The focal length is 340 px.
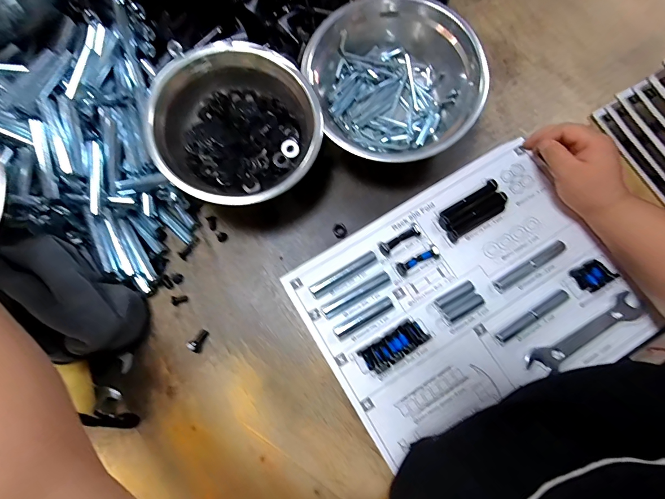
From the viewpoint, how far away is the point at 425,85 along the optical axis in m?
0.460

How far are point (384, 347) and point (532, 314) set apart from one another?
0.172 m

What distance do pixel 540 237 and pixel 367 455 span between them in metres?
0.329

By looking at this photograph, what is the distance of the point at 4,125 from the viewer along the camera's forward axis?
38.8 centimetres

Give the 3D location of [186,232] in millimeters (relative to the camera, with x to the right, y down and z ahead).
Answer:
(-185, -21, 431)

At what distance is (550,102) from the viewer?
0.486 meters

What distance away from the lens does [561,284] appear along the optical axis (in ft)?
1.339

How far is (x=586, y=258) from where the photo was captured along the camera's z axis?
0.412 m

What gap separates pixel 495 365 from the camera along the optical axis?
389 millimetres

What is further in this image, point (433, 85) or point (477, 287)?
point (433, 85)

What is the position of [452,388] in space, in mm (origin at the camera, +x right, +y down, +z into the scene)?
(135, 156, 385)

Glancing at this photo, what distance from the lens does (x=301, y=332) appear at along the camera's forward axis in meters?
0.403

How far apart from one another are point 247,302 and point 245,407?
0.120 metres

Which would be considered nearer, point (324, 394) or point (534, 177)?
point (324, 394)

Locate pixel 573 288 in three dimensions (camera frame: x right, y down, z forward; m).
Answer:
(0.288, 0.047, 0.407)

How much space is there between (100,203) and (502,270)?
1.578 ft

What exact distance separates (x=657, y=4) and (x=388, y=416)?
693 mm

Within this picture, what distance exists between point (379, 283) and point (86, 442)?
0.302 metres

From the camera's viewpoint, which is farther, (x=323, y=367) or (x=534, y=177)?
(x=534, y=177)

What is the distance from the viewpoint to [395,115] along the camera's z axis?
1.479ft

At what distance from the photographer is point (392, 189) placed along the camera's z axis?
45.0 cm
